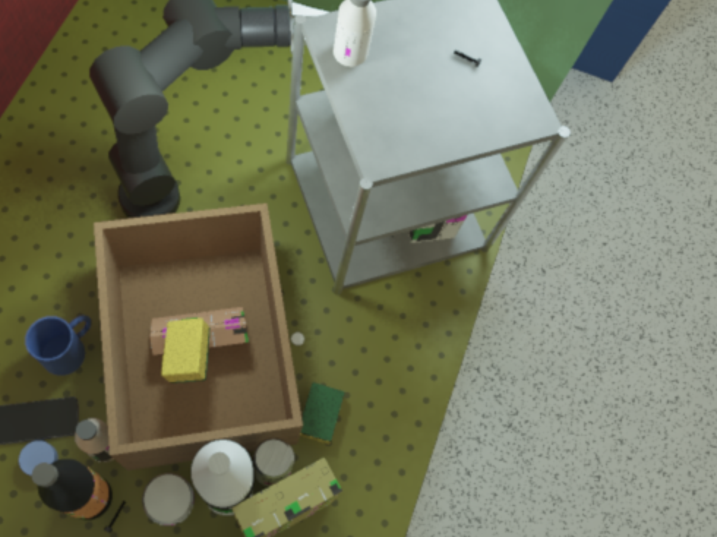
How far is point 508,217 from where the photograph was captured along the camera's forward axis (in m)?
1.384

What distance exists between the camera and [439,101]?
1139 millimetres

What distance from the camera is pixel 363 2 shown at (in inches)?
40.89

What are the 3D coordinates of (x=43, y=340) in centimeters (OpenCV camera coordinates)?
(-57.0, 12.9, 131.6)

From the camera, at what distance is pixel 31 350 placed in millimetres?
1252

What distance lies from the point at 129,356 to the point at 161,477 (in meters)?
0.238

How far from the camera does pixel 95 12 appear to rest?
164.2 centimetres

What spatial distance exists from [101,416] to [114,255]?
29.5 centimetres

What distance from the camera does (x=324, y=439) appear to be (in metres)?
1.308

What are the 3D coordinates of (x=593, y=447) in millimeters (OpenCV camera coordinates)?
(730, 557, 2348)

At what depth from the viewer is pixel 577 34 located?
4.990ft

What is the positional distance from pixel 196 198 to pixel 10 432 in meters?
0.561

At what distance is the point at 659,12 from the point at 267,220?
6.171 ft

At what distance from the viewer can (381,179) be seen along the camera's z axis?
1075 millimetres
